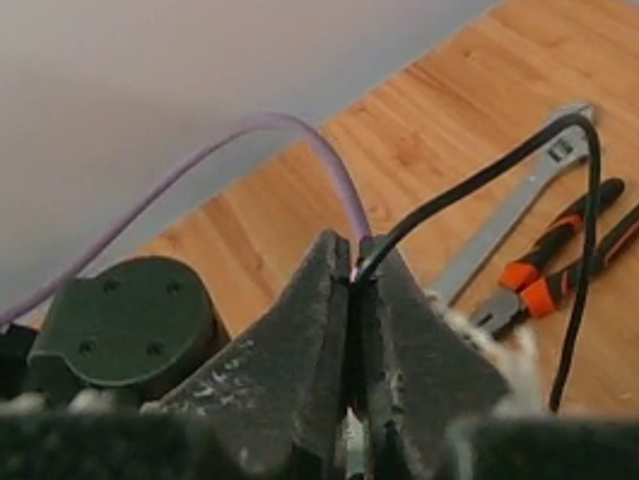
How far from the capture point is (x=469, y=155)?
86.0cm

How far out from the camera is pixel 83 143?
0.892m

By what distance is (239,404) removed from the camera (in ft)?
0.275

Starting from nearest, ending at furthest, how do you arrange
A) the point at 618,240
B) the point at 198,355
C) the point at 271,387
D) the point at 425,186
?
the point at 271,387 → the point at 198,355 → the point at 618,240 → the point at 425,186

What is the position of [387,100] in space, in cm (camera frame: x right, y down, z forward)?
(6.9, -14.3, 94.7)

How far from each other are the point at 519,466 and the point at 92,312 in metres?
0.345

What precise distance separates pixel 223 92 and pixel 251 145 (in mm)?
69

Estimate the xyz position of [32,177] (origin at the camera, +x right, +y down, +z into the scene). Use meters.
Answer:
(-0.268, -0.060, 0.889)

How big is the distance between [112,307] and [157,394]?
43 mm

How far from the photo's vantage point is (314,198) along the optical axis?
0.893 meters

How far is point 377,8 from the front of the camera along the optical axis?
95.8cm

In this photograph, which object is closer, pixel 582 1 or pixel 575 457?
pixel 575 457

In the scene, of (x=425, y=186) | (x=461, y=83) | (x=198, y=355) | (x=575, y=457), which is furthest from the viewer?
(x=461, y=83)

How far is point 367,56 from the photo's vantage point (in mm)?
987

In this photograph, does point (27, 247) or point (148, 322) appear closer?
point (148, 322)

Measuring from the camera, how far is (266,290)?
2.775 feet

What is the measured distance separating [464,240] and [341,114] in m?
0.225

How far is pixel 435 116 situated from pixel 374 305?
811 millimetres

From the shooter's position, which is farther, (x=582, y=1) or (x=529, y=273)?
(x=582, y=1)

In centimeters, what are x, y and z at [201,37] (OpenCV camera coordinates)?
(-11.2, -19.3, 88.2)

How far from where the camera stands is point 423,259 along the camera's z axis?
2.638 ft

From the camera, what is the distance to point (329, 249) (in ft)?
0.442

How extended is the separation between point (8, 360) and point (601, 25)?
683 millimetres
